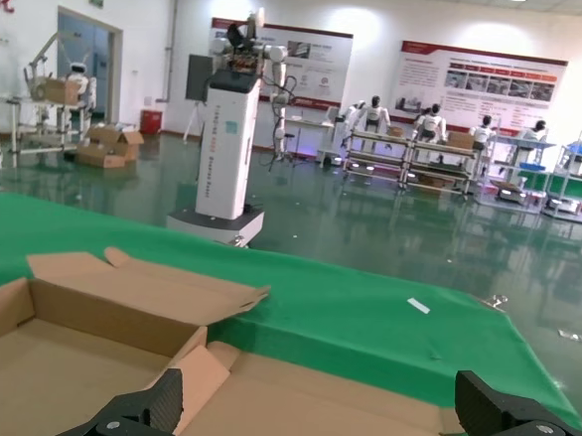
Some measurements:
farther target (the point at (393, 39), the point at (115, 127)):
The point at (393, 39).
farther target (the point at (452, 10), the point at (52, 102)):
The point at (452, 10).
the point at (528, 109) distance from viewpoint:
5.99 metres.
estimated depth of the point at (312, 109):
6.52 metres.
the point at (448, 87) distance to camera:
6.12 metres.
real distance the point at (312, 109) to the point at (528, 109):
3.37 metres.
